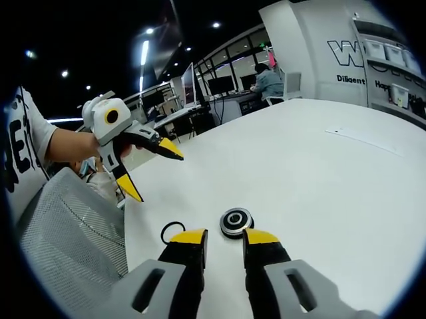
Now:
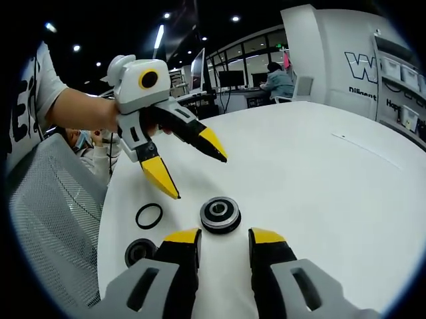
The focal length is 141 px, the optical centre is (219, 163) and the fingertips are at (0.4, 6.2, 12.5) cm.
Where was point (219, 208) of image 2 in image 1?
[235, 218]
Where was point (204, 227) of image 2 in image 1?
[223, 234]
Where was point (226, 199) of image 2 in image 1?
[240, 210]
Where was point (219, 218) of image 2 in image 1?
[236, 227]
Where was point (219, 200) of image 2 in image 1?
[235, 211]
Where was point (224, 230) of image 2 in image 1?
[240, 235]
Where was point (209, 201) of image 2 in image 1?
[226, 213]
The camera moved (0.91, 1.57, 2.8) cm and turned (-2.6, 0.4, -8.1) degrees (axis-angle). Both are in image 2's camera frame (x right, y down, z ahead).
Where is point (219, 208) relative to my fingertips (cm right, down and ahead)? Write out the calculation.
In image 1: (235, 218)
Lens distortion: small
Corrected for the turn = (235, 218) rotated by (2.6, -0.4, 8.1) degrees = (226, 212)
Parallax in x = 226 − 219 = 7 px, too small to triangulate
Depth by eye ≈ 14.4 cm
Right of the camera ≈ 0.0 cm
Down from the camera ≈ 4.8 cm
Offset = (right, down, depth) − fingertips = (0.0, 4.8, 14.4) − (0.4, 6.2, 12.5) = (-0.4, -1.4, 1.9) cm
Would closing now pinch that exact spot? no
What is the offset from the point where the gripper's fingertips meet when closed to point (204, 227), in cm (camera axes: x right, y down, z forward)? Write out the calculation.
In image 1: (223, 234)
Lens distortion: small
Corrected for the turn = (223, 234) rotated by (2.6, -0.4, 8.1) degrees = (213, 226)
Parallax in x = 213 − 204 = 9 px, too small to triangulate
Depth by eye ≈ 14.4 cm
Right of the camera ≈ -1.7 cm
Down from the camera ≈ 7.1 cm
Offset = (right, down, depth) − fingertips = (-1.7, 7.1, 14.4) − (0.4, 6.2, 12.5) = (-2.1, 0.9, 1.9) cm
Would closing now pinch that exact spot? no
